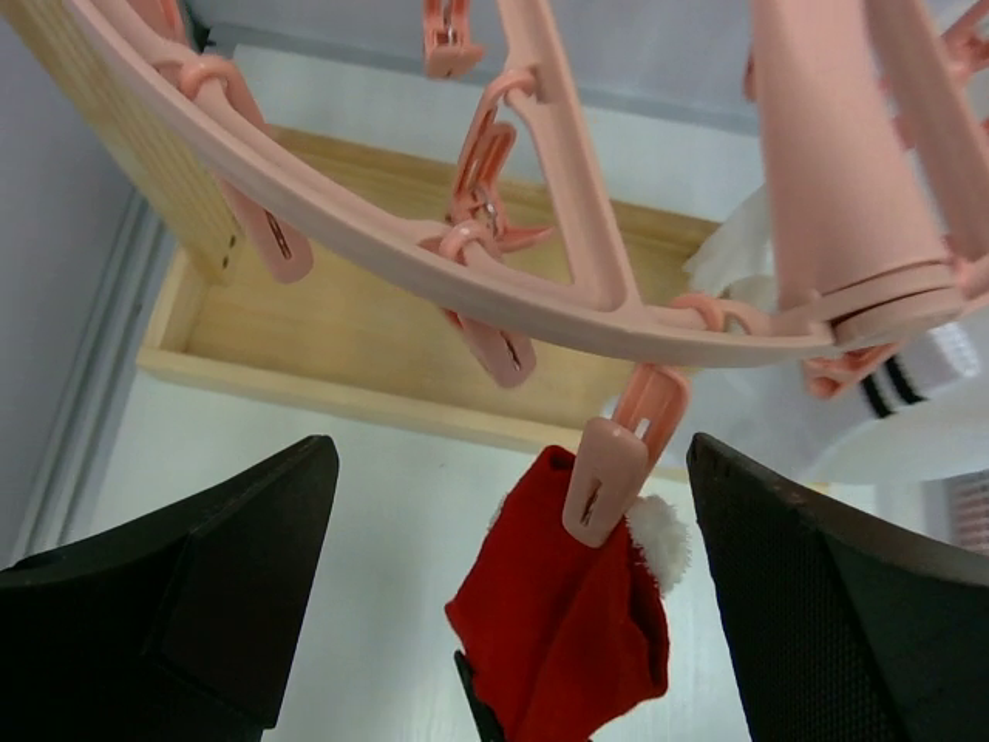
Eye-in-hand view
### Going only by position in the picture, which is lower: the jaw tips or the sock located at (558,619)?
The sock located at (558,619)

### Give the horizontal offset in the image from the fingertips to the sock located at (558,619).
Right by 1.7 cm

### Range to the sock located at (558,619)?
19.1 cm

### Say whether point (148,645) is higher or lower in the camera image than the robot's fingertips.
Lower

